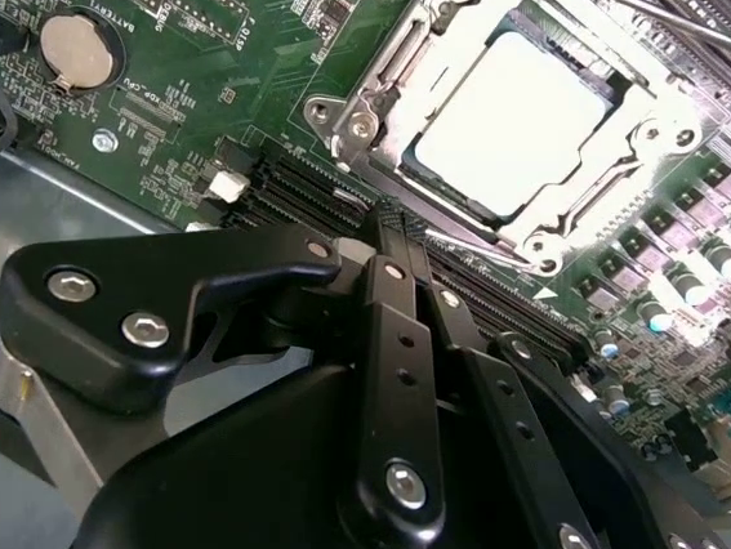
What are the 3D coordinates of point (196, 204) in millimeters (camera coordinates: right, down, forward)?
(-57, -24, 171)

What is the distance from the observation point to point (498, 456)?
0.253ft

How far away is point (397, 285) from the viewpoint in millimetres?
114

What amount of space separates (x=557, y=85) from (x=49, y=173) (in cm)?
15.6

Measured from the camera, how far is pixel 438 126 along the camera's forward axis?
0.146 meters

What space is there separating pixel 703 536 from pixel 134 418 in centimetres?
9.0

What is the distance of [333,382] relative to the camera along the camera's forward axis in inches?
3.33

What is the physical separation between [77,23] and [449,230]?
0.125 metres

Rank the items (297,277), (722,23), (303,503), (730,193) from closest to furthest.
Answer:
1. (303,503)
2. (297,277)
3. (722,23)
4. (730,193)

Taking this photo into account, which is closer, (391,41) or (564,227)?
(391,41)

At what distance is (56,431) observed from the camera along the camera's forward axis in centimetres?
6.7

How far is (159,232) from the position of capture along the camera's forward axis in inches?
6.76

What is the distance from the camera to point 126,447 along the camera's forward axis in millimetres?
66

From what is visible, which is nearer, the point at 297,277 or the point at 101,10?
the point at 297,277

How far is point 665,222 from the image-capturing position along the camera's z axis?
0.543ft

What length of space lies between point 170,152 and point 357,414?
4.85 inches

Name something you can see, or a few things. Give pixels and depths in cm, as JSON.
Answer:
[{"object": "motherboard socket", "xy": [365, 125], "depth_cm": 14.9}, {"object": "cpu", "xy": [518, 110], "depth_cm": 14.3}, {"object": "coin battery", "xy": [75, 49], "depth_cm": 13.9}]

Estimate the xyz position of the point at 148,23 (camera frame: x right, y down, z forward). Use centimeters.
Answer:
(-6.1, -7.1, 14.0)
